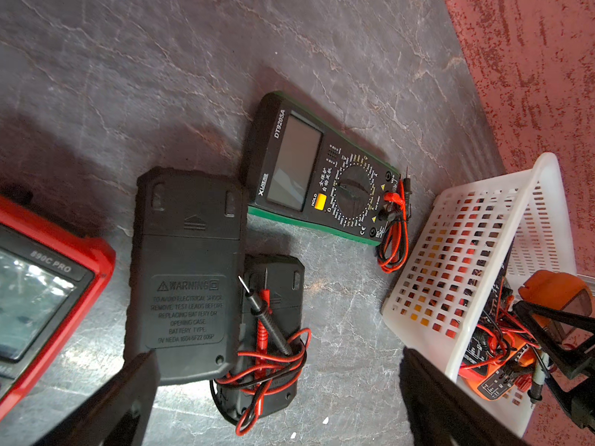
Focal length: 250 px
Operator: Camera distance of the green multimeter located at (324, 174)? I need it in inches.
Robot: ~8.4 in.
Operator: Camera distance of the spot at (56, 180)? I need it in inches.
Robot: ~5.3 in.
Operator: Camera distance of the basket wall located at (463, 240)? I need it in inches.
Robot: ~11.8 in.
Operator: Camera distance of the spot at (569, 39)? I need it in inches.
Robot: ~12.5 in.
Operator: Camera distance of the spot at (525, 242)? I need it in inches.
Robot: ~16.1 in.
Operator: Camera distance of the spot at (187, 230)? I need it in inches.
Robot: ~5.6 in.
